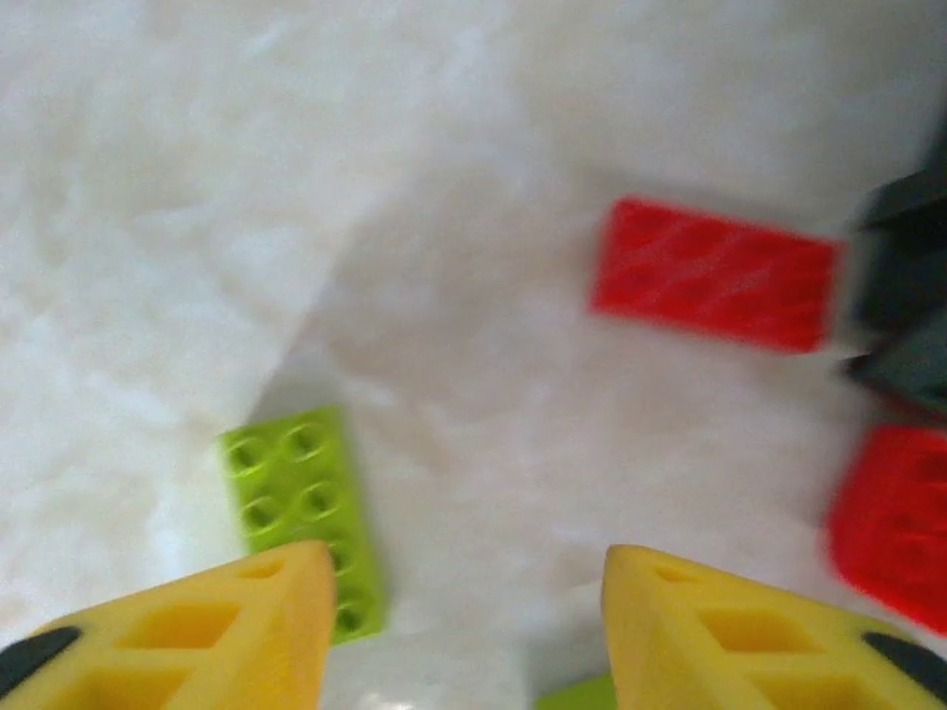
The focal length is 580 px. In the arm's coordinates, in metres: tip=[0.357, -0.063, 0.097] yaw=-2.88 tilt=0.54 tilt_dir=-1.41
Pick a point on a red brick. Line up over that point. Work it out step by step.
Red brick: at (713, 272)
Where the gripper would land: (451, 494)
Gap right in the picture ≈ 0.071 m
Gap up in the picture ≈ 0.064 m
Picture right, in the arm's axes = (cos(yaw), sin(yaw)) = (cos(-2.88), sin(-2.88)) = (-0.966, -0.259)
Picture up, in the arm's axes = (-sin(yaw), cos(yaw)) = (0.259, -0.966)
Move = gap right × picture right + gap up × picture up = 0.071 × (-0.966, -0.259) + 0.064 × (0.259, -0.966) = (-0.052, -0.080) m
Goal = tip + move = (0.357, -0.063) + (-0.052, -0.080) = (0.305, -0.143) m
Distance to move = √((-0.052)² + (-0.080)²) = 0.095 m
Lined up already (within 0.02 m)? 0.095 ≥ 0.02, so no
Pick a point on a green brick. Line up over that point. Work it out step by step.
Green brick: at (304, 511)
Where the gripper would land: (451, 494)
Gap right in the picture ≈ -0.040 m
Gap up in the picture ≈ -0.002 m
Picture right, in the arm's axes = (cos(yaw), sin(yaw)) = (cos(-2.88), sin(-2.88)) = (-0.966, -0.259)
Picture up, in the arm's axes = (-sin(yaw), cos(yaw)) = (0.259, -0.966)
Move = gap right × picture right + gap up × picture up = -0.040 × (-0.966, -0.259) + (-0.002) × (0.259, -0.966) = (0.038, 0.012) m
Goal = tip + move = (0.357, -0.063) + (0.038, 0.012) = (0.395, -0.051) m
Distance to move = √(0.038² + 0.012²) = 0.040 m
Lined up already (within 0.02 m)? 0.040 ≥ 0.02, so no
